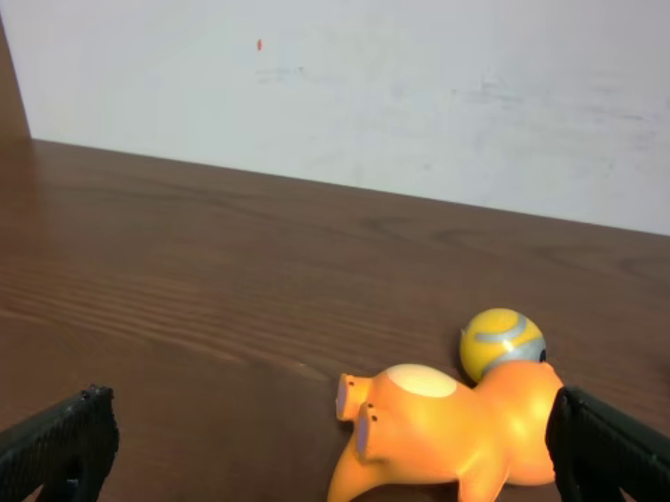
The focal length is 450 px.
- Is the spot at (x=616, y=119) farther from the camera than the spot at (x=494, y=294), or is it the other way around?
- the spot at (x=616, y=119)
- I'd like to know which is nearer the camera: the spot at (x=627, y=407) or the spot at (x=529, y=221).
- the spot at (x=627, y=407)
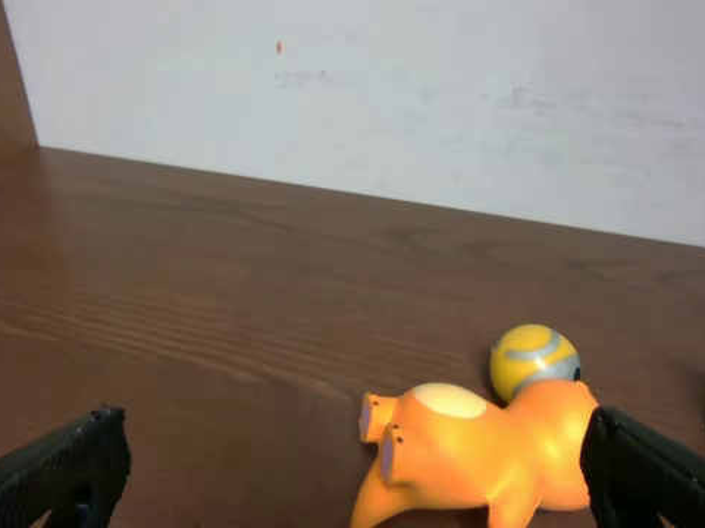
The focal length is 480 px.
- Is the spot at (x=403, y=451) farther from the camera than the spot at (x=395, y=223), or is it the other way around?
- the spot at (x=395, y=223)
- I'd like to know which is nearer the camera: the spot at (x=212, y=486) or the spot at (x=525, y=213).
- the spot at (x=212, y=486)
